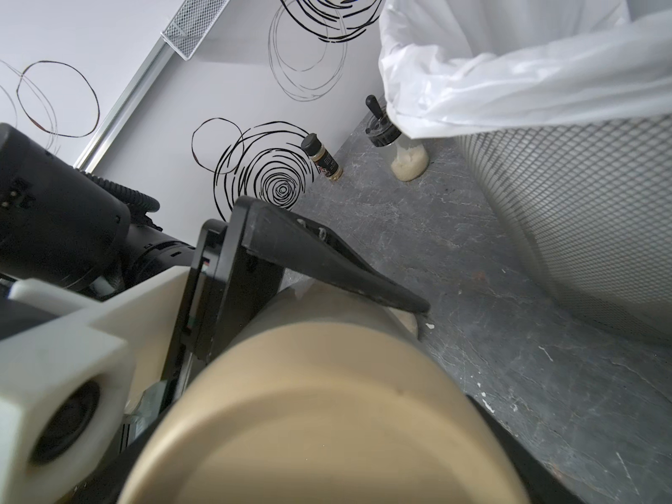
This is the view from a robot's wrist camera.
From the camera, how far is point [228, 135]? 25.6 in.
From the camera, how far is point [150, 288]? 3.9 in.
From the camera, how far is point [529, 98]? 3.4 in.
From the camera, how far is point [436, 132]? 4.3 in.
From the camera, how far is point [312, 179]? 31.3 in.
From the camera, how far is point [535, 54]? 3.2 in.
